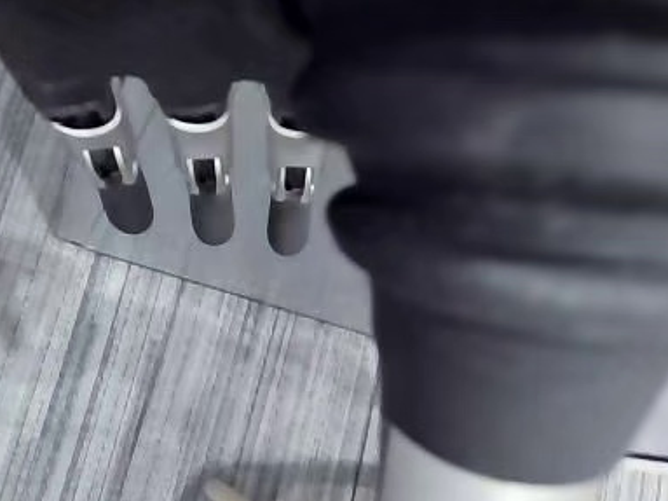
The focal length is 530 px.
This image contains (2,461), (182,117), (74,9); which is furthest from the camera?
(2,461)

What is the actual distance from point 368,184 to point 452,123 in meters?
0.012

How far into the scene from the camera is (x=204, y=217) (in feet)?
0.589

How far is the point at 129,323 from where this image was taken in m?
0.593

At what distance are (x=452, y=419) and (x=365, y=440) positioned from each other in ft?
2.294

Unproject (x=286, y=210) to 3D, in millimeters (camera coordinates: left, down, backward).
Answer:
(17, -14, -189)

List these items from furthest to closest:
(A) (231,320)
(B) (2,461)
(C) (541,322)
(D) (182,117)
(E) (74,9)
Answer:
(A) (231,320)
(B) (2,461)
(D) (182,117)
(E) (74,9)
(C) (541,322)

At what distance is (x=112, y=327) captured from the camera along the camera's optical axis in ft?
1.913

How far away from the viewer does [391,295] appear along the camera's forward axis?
6.4cm

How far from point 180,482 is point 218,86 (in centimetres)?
59.5

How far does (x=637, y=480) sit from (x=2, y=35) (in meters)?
1.170

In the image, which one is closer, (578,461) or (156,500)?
(578,461)

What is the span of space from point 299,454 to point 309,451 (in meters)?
0.016

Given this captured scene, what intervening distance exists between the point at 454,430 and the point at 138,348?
23.26 inches

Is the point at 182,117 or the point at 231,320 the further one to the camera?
the point at 231,320

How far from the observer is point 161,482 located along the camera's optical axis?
57.4 cm

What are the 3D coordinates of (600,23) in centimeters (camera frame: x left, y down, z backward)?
(-2.0, -1.7, -4.7)

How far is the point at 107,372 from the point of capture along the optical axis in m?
0.570

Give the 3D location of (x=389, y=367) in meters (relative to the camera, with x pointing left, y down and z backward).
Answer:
(-0.007, 0.016, -0.070)

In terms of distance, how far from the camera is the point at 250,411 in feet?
2.111

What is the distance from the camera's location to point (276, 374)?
670 millimetres

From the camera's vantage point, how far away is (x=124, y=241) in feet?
1.996

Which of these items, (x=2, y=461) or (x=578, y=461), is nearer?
(x=578, y=461)
